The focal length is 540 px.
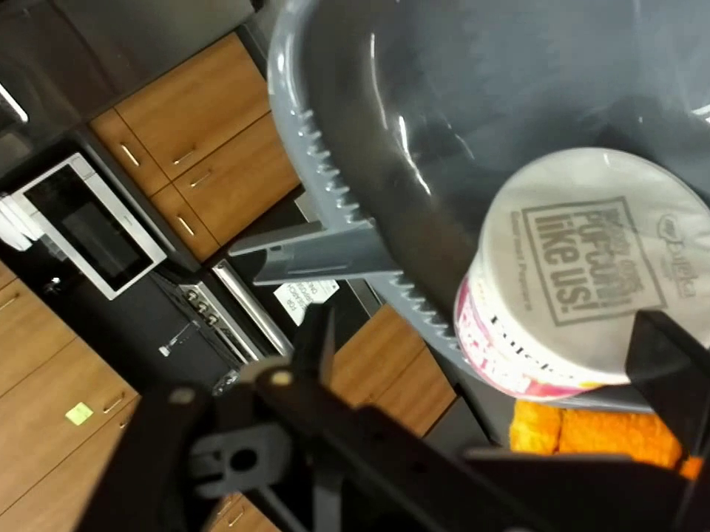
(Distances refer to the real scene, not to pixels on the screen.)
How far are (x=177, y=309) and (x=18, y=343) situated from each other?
1.801ft

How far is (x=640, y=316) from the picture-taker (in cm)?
15.0

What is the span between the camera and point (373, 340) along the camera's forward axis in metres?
2.445

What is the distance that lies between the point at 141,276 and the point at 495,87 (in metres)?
2.162

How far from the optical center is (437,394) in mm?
2679

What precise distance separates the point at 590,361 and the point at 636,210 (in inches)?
2.32

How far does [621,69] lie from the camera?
7.34 inches

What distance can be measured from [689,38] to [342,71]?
12.6 cm

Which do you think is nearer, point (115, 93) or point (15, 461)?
point (115, 93)

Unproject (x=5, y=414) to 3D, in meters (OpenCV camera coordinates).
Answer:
(-1.239, 0.528, 1.998)

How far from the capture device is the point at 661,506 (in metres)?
0.082

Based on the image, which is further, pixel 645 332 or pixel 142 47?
pixel 142 47

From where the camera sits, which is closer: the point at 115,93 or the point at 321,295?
the point at 115,93

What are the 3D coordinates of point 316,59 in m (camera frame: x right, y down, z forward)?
(-0.014, -0.078, 0.206)

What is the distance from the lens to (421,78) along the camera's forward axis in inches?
9.70

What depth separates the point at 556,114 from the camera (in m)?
0.218

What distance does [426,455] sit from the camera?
8.7 centimetres
